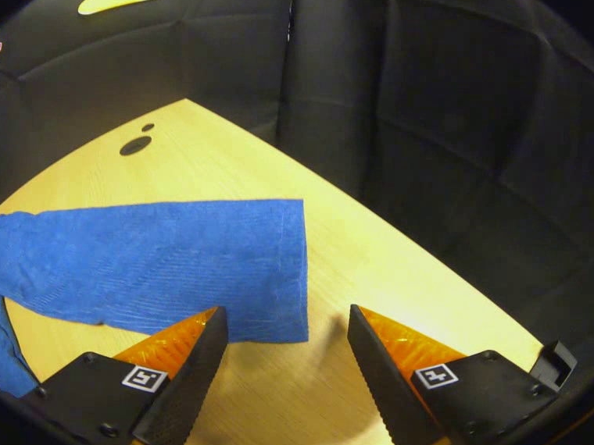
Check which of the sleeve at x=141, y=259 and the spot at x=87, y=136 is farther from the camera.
The spot at x=87, y=136 is further.
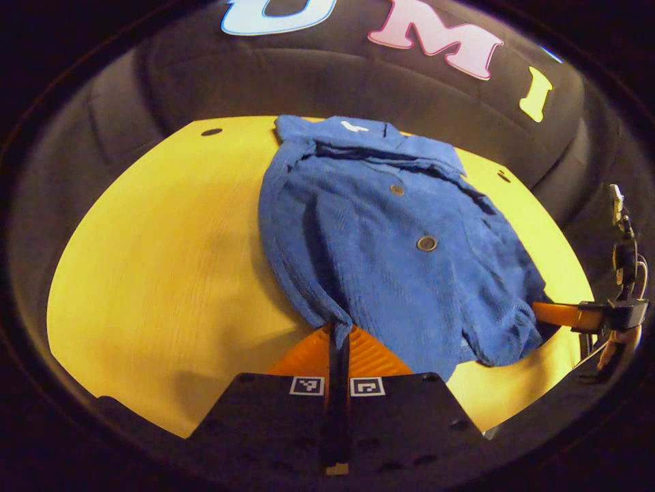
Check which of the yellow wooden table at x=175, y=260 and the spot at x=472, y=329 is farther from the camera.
The yellow wooden table at x=175, y=260 is further.
